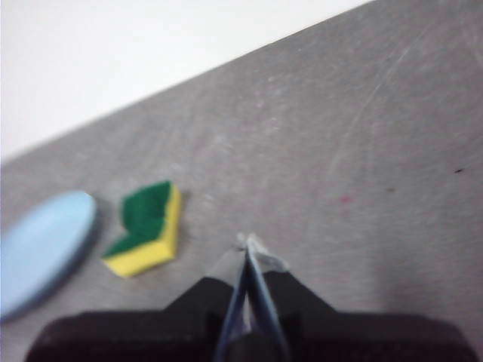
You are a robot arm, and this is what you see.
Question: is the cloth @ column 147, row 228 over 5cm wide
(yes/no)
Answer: Yes.

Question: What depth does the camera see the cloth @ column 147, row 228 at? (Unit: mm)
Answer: Close to 338mm.

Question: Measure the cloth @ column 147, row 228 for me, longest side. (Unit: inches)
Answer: Around 4.3in, longest side.

